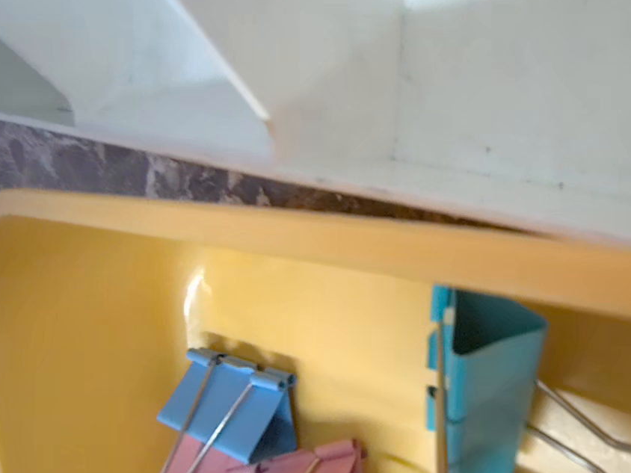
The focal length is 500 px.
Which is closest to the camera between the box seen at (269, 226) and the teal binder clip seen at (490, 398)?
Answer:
The box.
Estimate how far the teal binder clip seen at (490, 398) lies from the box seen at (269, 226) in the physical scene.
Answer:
About 6.2 cm.
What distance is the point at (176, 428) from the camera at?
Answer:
About 19.0 cm.
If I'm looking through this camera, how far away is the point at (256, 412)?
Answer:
About 17.3 cm.
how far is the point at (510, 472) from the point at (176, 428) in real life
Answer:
About 12.1 cm.
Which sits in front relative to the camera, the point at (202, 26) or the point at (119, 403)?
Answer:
The point at (202, 26).
